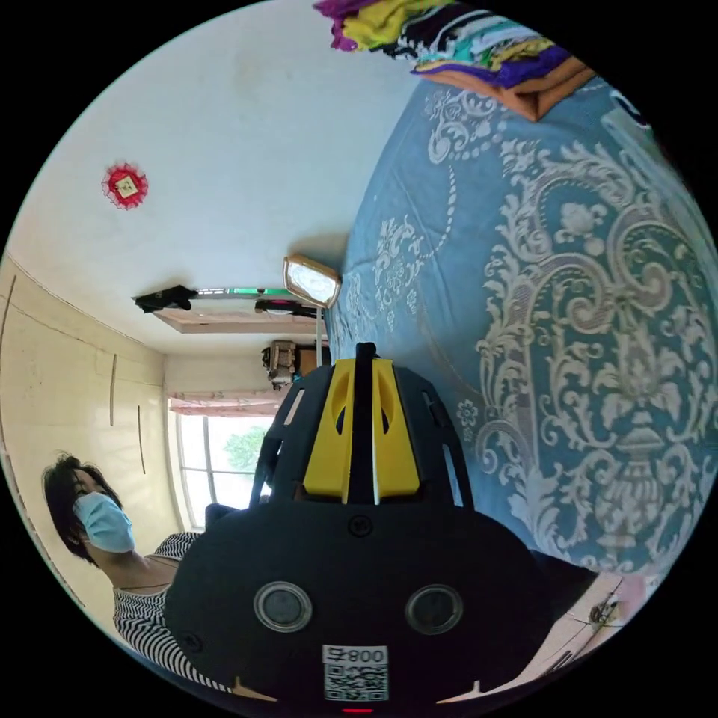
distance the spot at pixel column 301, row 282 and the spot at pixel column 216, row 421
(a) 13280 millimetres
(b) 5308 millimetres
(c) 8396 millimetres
(b) 5308 millimetres
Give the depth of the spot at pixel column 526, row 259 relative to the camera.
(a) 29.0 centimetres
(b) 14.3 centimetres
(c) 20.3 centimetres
(a) 29.0 centimetres
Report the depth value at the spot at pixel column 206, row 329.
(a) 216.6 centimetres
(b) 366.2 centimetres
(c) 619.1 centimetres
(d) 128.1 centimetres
(b) 366.2 centimetres
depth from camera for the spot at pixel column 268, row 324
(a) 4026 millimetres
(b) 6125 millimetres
(a) 4026 millimetres
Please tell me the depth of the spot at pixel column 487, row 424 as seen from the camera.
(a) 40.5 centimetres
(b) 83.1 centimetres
(a) 40.5 centimetres
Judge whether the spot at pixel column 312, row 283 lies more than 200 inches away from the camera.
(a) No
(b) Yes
(a) No
